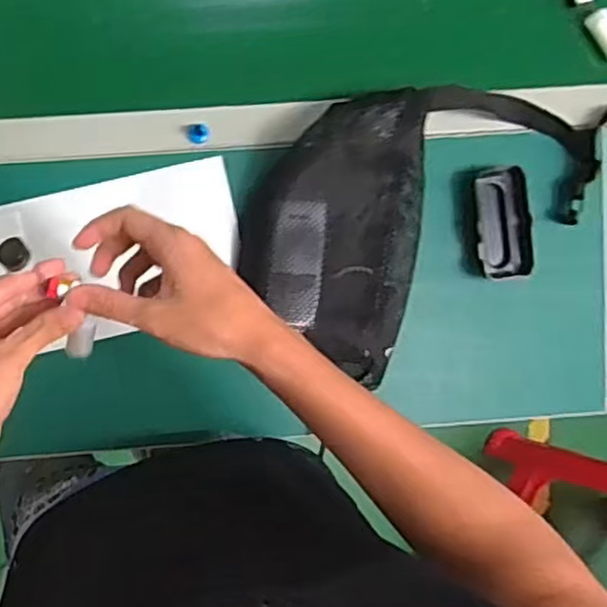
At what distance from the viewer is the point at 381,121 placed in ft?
2.141

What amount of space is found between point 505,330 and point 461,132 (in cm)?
22.4

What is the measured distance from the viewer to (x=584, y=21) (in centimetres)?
79.6

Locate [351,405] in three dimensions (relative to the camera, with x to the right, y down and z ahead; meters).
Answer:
(0.023, 0.065, 0.429)

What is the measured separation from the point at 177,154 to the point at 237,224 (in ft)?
0.315

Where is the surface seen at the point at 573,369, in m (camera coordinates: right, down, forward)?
(0.266, 0.074, 0.802)

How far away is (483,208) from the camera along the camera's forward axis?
0.776 meters

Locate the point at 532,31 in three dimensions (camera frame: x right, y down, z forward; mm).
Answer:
(223, -282, 815)

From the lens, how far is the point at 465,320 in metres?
0.800

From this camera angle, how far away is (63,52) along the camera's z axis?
0.735 m

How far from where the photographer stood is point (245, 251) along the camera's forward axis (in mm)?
669

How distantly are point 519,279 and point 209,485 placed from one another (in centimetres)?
41.8

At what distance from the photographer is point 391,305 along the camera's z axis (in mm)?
682

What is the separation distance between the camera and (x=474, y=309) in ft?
2.622

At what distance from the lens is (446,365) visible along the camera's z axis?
0.802 m

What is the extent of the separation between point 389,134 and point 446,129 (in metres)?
0.067
